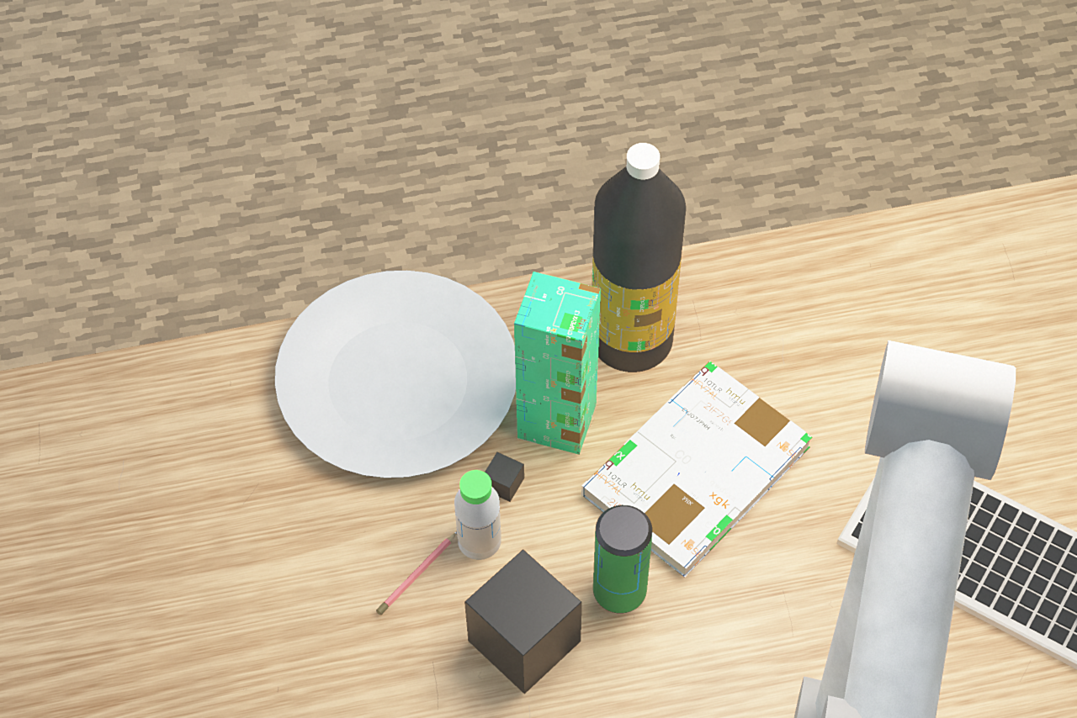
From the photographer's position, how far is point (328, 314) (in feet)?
6.751

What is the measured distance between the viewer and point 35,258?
2.933 m

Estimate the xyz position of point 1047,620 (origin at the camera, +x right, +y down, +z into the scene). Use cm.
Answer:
(48.9, 25.1, 186.6)

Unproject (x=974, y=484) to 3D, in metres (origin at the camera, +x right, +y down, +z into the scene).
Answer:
(0.437, 0.126, 1.948)

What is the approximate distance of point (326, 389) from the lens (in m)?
2.022

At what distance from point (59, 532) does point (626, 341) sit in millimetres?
601

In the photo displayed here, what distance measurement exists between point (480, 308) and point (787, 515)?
39.0cm

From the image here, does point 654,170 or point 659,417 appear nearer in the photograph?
point 654,170

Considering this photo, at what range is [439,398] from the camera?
2016 millimetres

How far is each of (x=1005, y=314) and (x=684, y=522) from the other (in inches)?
17.23

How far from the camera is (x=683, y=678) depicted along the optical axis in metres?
1.855

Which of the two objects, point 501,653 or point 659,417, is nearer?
point 501,653

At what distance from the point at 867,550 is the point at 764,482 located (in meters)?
0.457

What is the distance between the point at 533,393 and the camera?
190.8cm

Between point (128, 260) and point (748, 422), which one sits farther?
point (128, 260)

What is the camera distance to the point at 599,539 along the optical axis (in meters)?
1.787

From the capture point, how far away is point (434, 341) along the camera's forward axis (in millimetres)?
2053
